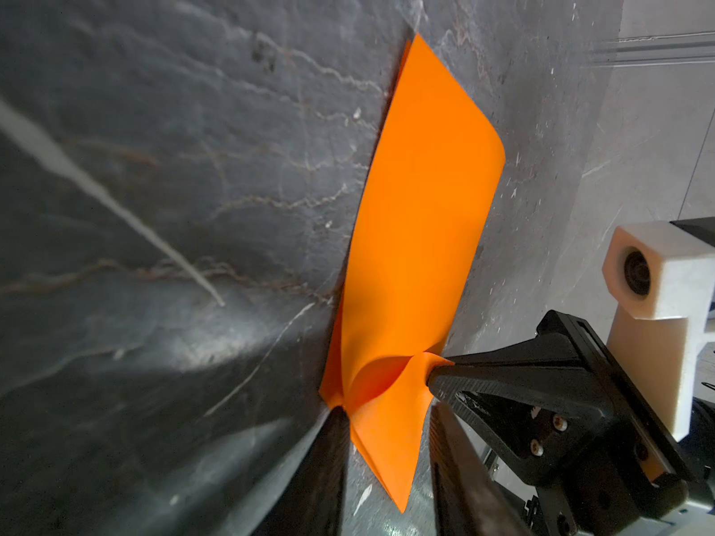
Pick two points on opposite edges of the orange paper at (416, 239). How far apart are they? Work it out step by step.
Actual size ≈ 13.9 cm
Endpoints: (359, 451), (459, 85)
Apparent size = √((459 − 359)² + (451 − 85)²) = 379 px
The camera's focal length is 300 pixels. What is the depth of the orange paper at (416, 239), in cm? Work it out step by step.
Distance from the camera = focal length × actual size / apparent size = 300 × 13.9 / 379 = 11.0 cm
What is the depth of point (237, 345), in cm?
6.6
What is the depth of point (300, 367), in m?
0.08
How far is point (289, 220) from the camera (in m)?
0.07
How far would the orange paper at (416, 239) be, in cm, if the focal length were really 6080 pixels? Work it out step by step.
Distance from the camera = focal length × actual size / apparent size = 6080 × 13.9 / 379 = 223.0 cm
